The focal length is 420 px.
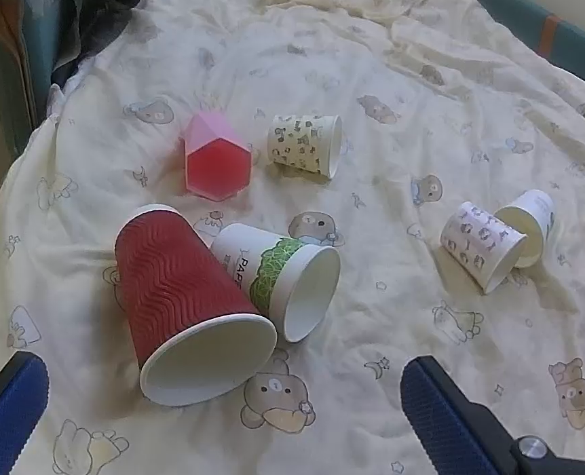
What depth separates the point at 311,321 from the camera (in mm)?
309

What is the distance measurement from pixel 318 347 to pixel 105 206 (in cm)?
20.9

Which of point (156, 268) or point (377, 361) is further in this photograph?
point (377, 361)

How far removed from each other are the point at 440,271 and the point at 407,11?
1.03m

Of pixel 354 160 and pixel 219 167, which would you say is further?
pixel 354 160

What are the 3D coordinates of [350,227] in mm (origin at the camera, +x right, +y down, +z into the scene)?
(57, -10, 406)

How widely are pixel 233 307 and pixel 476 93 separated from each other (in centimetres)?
67.0

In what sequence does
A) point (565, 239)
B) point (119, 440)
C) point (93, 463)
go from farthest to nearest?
point (565, 239), point (119, 440), point (93, 463)

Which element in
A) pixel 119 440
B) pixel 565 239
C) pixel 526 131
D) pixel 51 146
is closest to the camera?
pixel 119 440

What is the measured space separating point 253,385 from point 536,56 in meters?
1.07

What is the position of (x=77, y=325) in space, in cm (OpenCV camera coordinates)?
(-14.5, 6.1, 25.4)

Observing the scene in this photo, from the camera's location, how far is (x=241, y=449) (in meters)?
0.23

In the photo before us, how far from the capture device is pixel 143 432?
22.5 centimetres

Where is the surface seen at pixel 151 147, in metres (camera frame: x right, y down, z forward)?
(-0.139, -0.090, 0.392)

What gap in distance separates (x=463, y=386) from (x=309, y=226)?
19.9cm

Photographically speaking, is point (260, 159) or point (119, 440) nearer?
point (119, 440)

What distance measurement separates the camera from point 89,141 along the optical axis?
36.3 centimetres

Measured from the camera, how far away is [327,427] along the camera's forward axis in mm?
256

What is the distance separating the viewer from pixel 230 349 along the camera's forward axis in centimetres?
24.5

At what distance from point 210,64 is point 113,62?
0.466 feet

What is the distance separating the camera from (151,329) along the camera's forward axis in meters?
0.21

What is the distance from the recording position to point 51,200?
304mm

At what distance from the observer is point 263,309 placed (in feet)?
0.89
